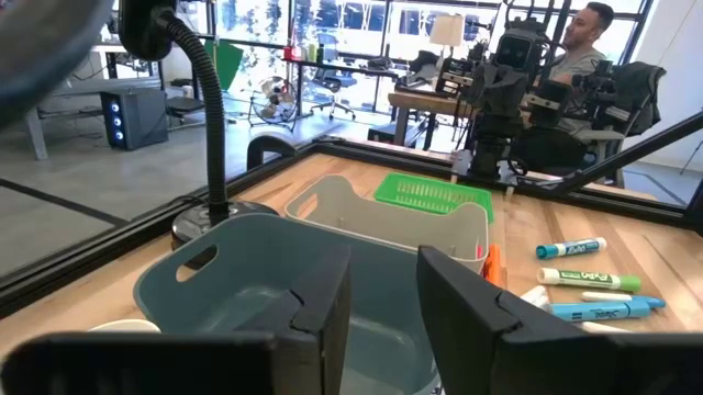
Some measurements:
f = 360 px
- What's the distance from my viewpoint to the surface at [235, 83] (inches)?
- around 179.9 in
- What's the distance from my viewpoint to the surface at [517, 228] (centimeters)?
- around 54.8 cm
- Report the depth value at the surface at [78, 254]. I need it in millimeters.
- around 352 mm
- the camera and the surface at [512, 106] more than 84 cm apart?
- nope
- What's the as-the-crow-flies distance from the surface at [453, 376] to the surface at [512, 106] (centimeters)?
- around 52.2 cm
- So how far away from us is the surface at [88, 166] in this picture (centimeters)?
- around 275.3 cm
